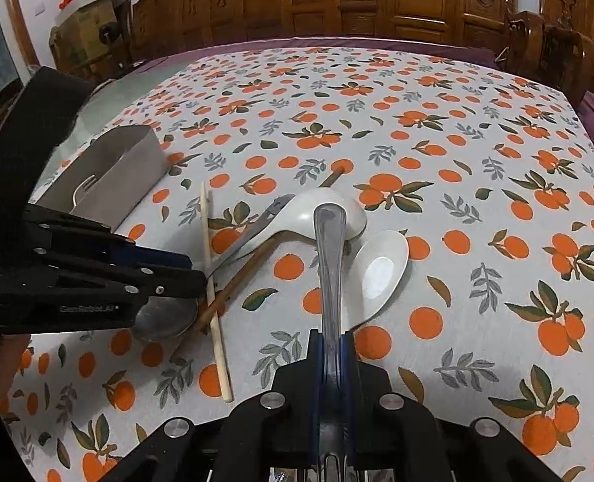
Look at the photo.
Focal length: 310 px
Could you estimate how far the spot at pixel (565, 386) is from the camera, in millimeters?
118 millimeters from the camera.
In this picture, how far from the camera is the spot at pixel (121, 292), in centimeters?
About 12.0 centimeters.
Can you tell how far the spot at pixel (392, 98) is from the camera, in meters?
0.360 meters.
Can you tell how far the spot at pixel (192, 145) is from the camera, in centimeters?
The depth is 36.0 centimeters.
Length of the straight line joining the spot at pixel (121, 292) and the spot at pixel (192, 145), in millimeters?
Just about 283 millimeters.
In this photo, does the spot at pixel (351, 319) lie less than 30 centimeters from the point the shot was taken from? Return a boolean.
true
